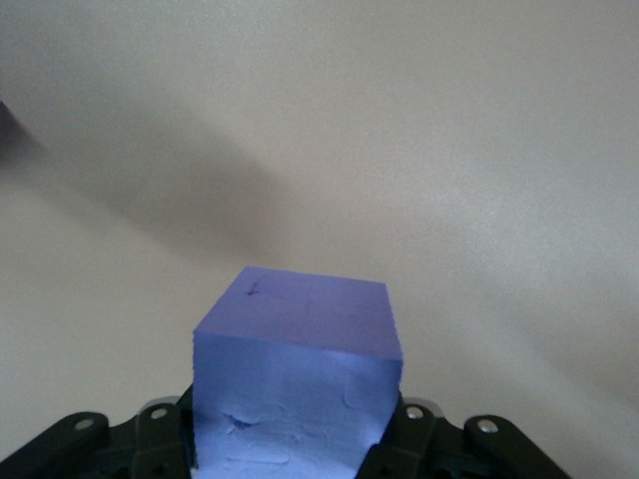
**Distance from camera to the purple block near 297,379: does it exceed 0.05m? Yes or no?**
Yes.

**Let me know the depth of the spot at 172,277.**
0.280m.

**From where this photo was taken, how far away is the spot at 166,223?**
0.267m.

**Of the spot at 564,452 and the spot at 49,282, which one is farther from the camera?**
The spot at 564,452.

